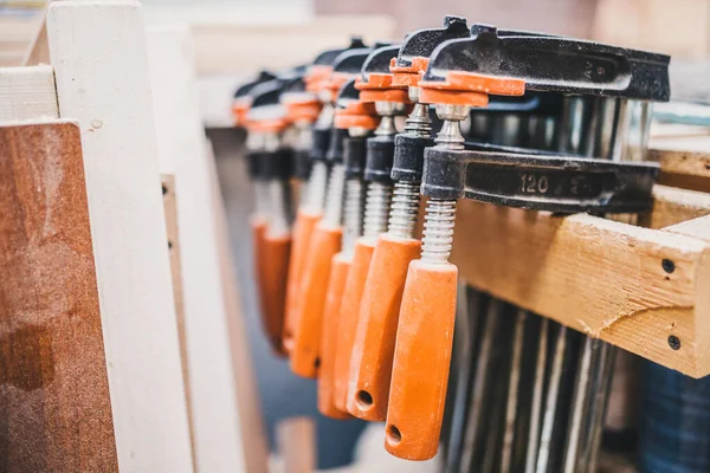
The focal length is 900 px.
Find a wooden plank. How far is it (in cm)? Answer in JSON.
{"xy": [178, 292], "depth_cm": 72.5}
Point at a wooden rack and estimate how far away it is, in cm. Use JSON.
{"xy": [606, 266], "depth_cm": 60.5}
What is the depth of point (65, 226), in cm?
54.3
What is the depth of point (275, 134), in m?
0.971
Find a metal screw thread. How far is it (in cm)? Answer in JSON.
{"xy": [352, 214], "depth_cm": 72.7}
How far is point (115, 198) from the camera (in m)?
0.603
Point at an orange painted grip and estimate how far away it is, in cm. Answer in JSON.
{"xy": [420, 362], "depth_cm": 57.4}
